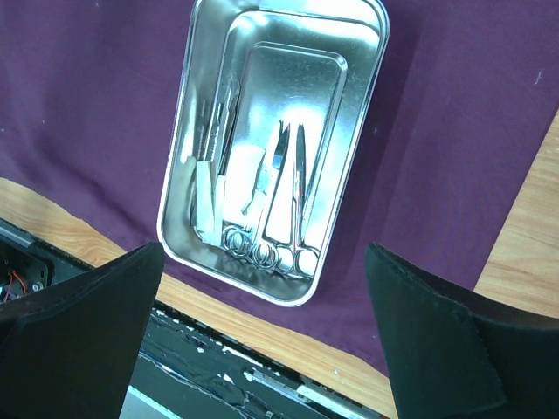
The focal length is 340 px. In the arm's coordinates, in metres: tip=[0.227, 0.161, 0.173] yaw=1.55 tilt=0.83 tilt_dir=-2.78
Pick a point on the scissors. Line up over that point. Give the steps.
Scissors: pixel (298, 259)
Spot straight below the gripper: (326, 217)
Error right in the picture: about -0.037 m
Error up in the picture: about -0.047 m
Picture right, in the arm's axes = (cos(yaw), sin(yaw)) = (cos(1.55), sin(1.55)) = (0.021, 1.000)
Picture up, in the arm's axes = (-sin(yaw), cos(yaw)) = (-1.000, 0.021)
Move = error right * picture right + error up * picture up = -0.037 * (0.021, 1.000) + (-0.047) * (-1.000, 0.021) = (0.046, -0.038) m
Goal = tip + move = (0.227, 0.161) + (0.046, -0.038) = (0.273, 0.123) m
Distance to move = sqrt(0.046^2 + (-0.038)^2) = 0.060 m
Already lined up (within 0.02 m)? 0.060 >= 0.02, so no
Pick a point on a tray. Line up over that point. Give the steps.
Tray: pixel (278, 78)
Spot straight below the gripper: (326, 217)
Error right in the picture: about -0.055 m
Error up in the picture: about 0.116 m
Picture right, in the arm's axes = (cos(yaw), sin(yaw)) = (cos(1.55), sin(1.55)) = (0.021, 1.000)
Picture up, in the arm's axes = (-sin(yaw), cos(yaw)) = (-1.000, 0.021)
Move = error right * picture right + error up * picture up = -0.055 * (0.021, 1.000) + 0.116 * (-1.000, 0.021) = (-0.117, -0.053) m
Goal = tip + move = (0.227, 0.161) + (-0.117, -0.053) = (0.110, 0.108) m
Distance to move = sqrt((-0.117)^2 + (-0.053)^2) = 0.128 m
Already lined up (within 0.02 m)? 0.128 >= 0.02, so no
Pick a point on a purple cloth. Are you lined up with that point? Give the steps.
Purple cloth: pixel (465, 105)
Spot straight below the gripper: (326, 217)
Error right in the picture: about 0.093 m
Error up in the picture: about 0.084 m
Picture right, in the arm's axes = (cos(yaw), sin(yaw)) = (cos(1.55), sin(1.55)) = (0.021, 1.000)
Picture up, in the arm's axes = (-sin(yaw), cos(yaw)) = (-1.000, 0.021)
Move = error right * picture right + error up * picture up = 0.093 * (0.021, 1.000) + 0.084 * (-1.000, 0.021) = (-0.082, 0.095) m
Goal = tip + move = (0.227, 0.161) + (-0.082, 0.095) = (0.145, 0.256) m
Distance to move = sqrt((-0.082)^2 + 0.095^2) = 0.125 m
Lined up (within 0.02 m)? 0.125 >= 0.02, so no
